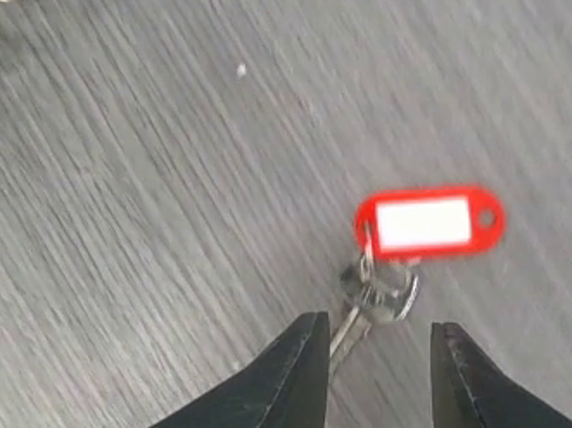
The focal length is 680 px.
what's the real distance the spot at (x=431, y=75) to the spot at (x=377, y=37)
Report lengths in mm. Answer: About 21 mm.
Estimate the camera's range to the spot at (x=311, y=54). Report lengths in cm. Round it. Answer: About 22 cm.
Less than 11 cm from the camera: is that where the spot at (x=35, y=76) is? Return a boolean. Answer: False
